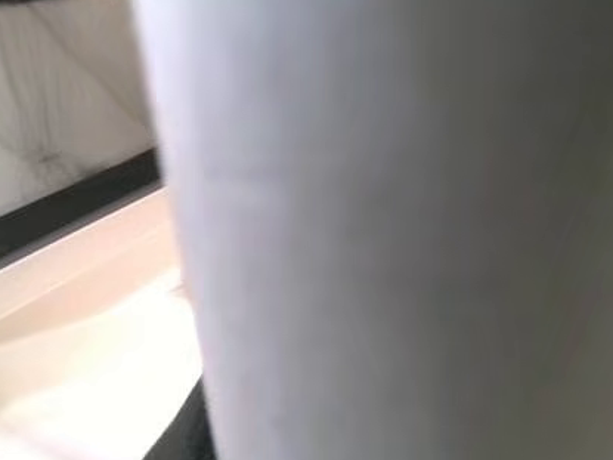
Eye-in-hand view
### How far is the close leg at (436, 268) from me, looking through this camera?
About 0.046 m from the camera.

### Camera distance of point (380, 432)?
I'd say 0.053 m.

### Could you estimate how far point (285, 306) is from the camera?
0.051 m, roughly.

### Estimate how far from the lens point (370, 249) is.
About 0.047 m from the camera.

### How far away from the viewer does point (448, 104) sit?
I'd estimate 0.042 m.

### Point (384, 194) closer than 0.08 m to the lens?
yes

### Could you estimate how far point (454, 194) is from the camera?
Maybe 0.044 m.

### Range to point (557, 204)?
It's 0.044 m away.

